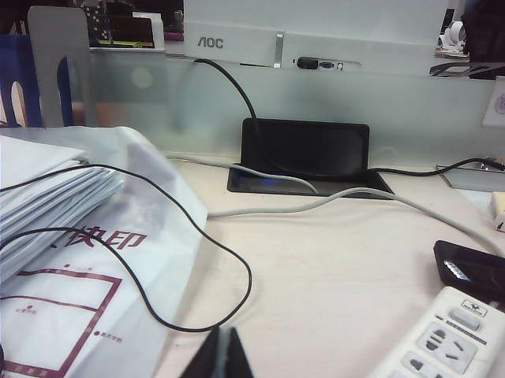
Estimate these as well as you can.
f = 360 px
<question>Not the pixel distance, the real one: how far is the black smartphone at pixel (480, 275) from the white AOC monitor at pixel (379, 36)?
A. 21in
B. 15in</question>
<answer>A</answer>
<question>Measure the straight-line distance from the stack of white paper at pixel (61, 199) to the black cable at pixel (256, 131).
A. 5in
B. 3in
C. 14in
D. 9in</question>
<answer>C</answer>
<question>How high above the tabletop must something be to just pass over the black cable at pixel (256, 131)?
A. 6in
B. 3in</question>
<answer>A</answer>
